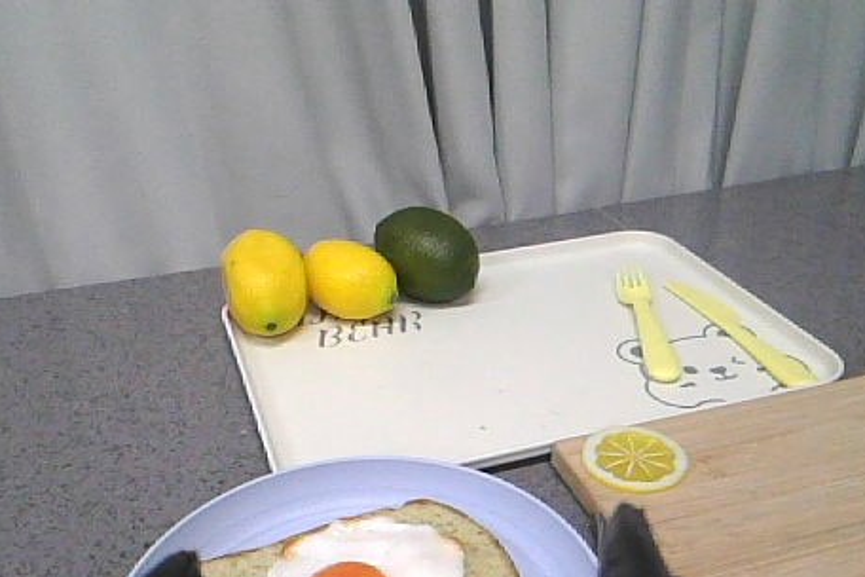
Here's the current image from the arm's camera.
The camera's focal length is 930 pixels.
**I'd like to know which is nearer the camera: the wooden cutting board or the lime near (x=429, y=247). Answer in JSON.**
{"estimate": "wooden cutting board"}

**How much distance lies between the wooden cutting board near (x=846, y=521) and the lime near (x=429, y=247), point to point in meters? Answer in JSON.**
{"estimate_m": 0.346}

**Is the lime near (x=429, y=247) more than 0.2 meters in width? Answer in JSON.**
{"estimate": false}

